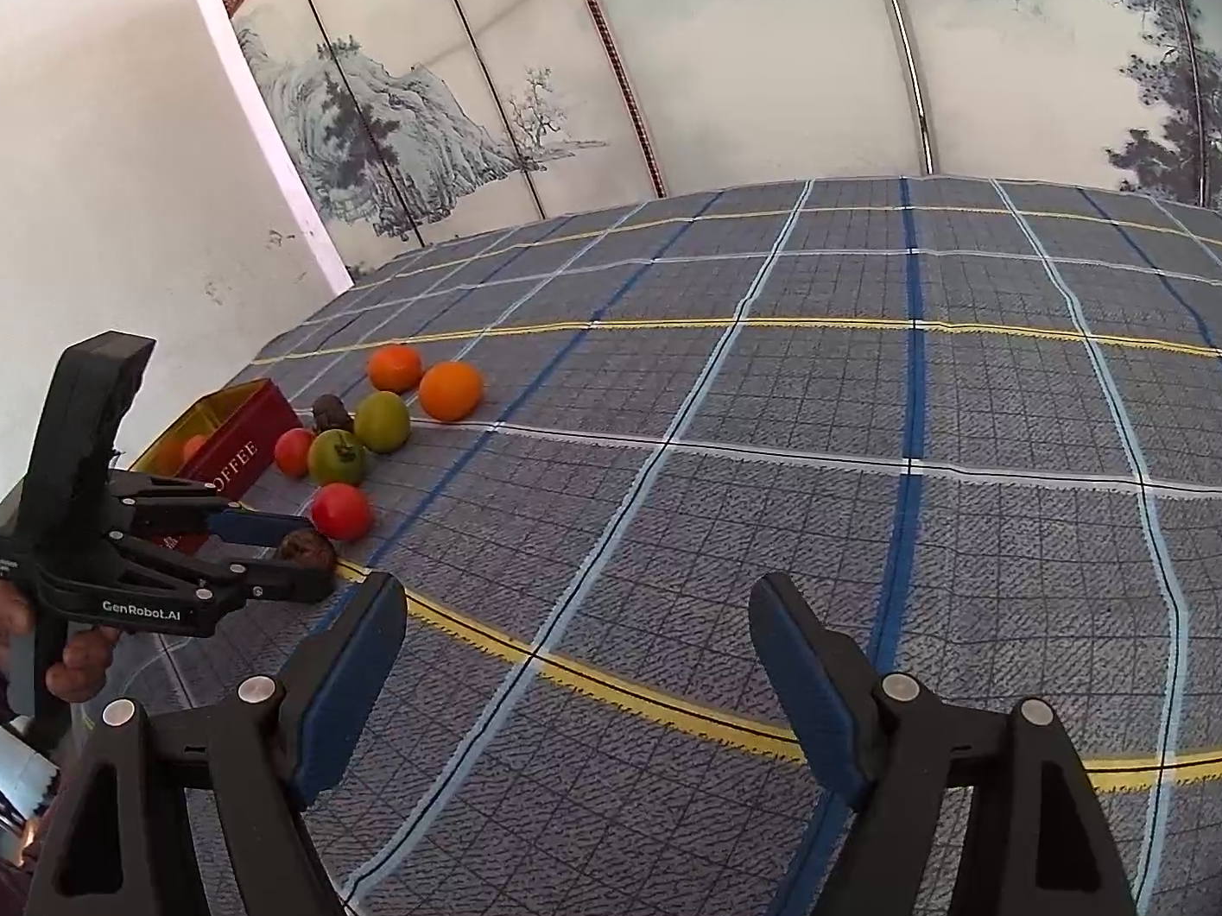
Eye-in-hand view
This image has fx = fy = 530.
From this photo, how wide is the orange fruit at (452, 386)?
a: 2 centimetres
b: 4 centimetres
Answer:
b
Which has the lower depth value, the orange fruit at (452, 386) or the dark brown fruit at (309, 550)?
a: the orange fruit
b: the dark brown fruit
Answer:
b
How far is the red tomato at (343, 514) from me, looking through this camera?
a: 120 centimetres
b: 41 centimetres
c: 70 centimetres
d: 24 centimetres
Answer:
d
